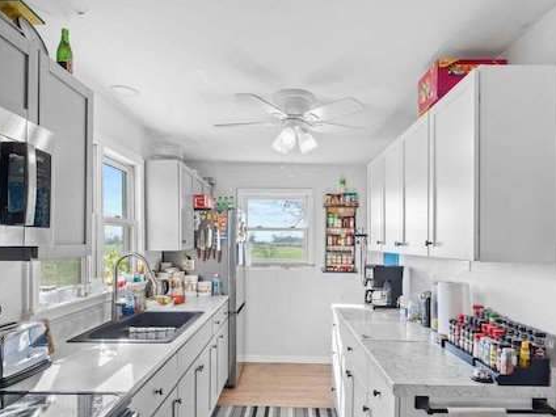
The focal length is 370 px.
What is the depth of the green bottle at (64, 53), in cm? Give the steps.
Edges: (65, 27), (65, 70)
Physical size ≈ 19.0 cm
Size in pixels = 70 - 27 = 43 px
Distance = focal length × physical size / size in pixels = 370 × 19.0 / 43 = 163.5 cm
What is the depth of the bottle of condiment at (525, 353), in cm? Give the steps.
Edges: (526, 340), (523, 367)
Physical size ≈ 10.8 cm
Size in pixels = √((526 - 523)² + (367 - 340)²) = 27 px
Distance = focal length × physical size / size in pixels = 370 × 10.8 / 27 = 148.0 cm
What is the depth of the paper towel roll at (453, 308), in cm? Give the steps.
Edges: (446, 281), (446, 335)
Physical size ≈ 30.2 cm
Size in pixels = 335 - 281 = 54 px
Distance = focal length × physical size / size in pixels = 370 × 30.2 / 54 = 206.9 cm
